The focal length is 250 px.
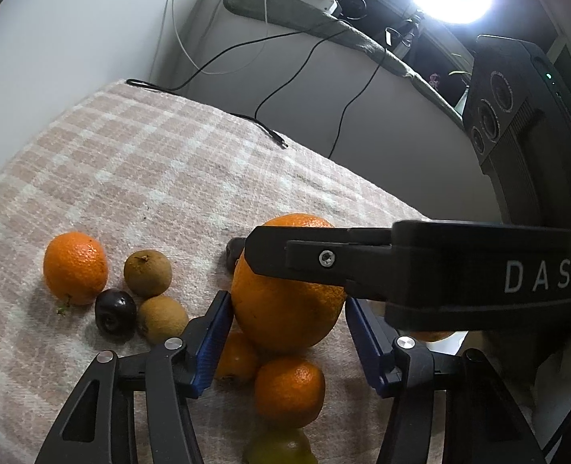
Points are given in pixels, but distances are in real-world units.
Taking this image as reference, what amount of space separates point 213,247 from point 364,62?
0.488 meters

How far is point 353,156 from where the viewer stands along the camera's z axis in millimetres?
586

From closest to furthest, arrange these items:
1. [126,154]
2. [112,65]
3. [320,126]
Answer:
[126,154]
[112,65]
[320,126]

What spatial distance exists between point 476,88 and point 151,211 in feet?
0.682

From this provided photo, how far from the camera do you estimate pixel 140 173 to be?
16.1 centimetres

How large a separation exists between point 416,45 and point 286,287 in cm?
139.4

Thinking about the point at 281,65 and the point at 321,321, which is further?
the point at 281,65

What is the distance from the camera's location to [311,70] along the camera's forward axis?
42.9 centimetres

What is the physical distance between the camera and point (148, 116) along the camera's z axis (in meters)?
0.201

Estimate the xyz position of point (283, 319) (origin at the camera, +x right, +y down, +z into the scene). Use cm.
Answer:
(-0.1, 3.5, 9.4)

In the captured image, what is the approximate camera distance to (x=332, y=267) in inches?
2.62

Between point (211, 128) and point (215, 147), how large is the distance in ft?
0.116

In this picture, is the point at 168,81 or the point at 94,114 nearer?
the point at 94,114

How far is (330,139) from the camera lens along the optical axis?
554 mm

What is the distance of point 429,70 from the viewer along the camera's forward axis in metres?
0.928

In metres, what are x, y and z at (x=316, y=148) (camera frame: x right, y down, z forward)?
(0.075, -0.203, 0.575)

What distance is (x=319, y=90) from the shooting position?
462mm

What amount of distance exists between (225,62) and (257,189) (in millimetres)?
391

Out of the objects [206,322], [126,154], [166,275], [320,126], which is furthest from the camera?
[320,126]

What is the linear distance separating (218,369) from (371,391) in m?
0.106

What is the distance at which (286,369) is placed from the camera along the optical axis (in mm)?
97

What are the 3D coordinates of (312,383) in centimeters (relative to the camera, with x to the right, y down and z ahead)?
(1.2, 6.7, 9.4)

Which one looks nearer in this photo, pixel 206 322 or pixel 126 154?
pixel 206 322
